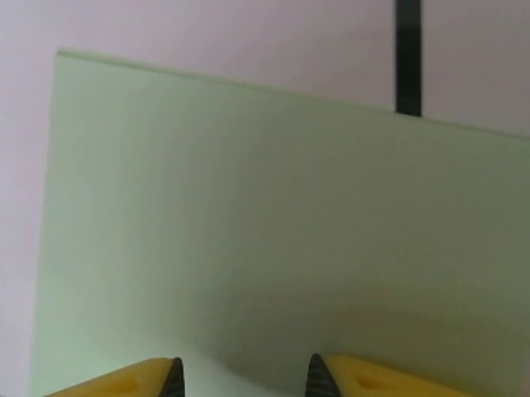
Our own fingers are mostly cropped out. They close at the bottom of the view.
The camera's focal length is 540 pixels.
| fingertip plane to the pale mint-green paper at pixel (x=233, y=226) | 15 mm |
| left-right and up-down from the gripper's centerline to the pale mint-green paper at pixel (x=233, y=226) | left 3 mm, then up 22 mm |
